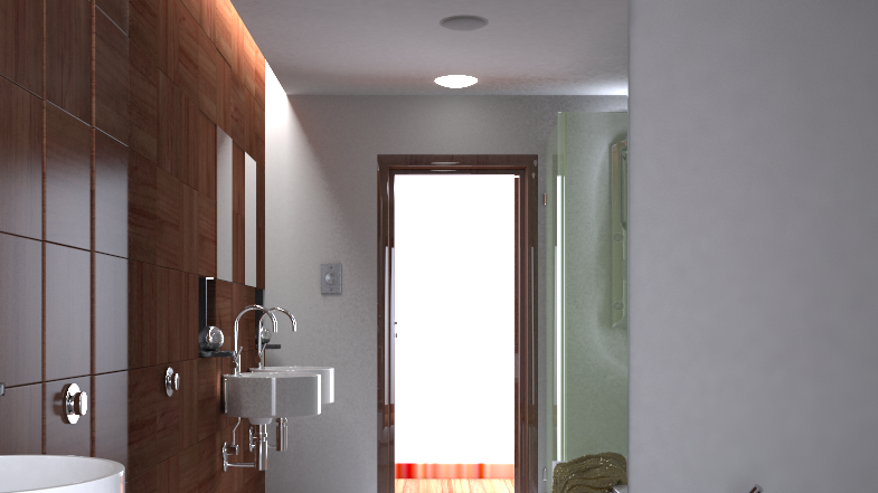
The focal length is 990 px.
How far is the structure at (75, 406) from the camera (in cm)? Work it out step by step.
Edge pixels: (73, 382), (73, 424)
Actual span: about 10.1 cm
Apparent span = 424 - 382 = 42 px
Distance from the camera = focal length * actual span / apparent span = 990 * 10.1 / 42 = 238.1 cm
